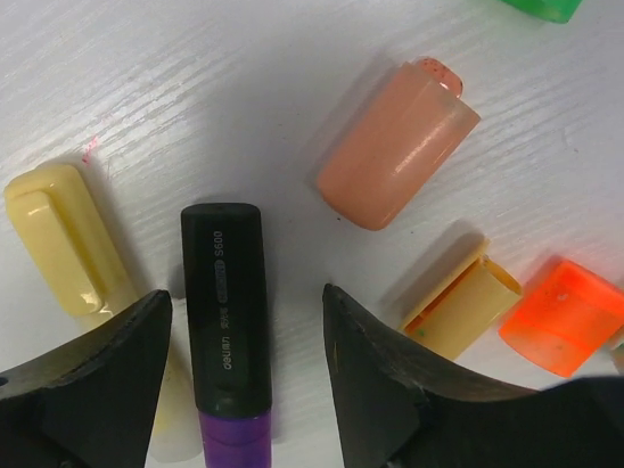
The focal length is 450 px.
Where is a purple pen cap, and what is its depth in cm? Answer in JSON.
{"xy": [237, 445], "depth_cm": 15.9}
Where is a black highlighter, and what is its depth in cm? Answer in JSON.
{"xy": [224, 306], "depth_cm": 13.8}
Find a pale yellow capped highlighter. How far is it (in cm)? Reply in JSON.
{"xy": [66, 249], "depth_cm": 13.0}
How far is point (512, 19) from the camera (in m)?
0.112
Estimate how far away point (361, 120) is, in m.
0.115
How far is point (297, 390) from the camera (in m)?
0.166
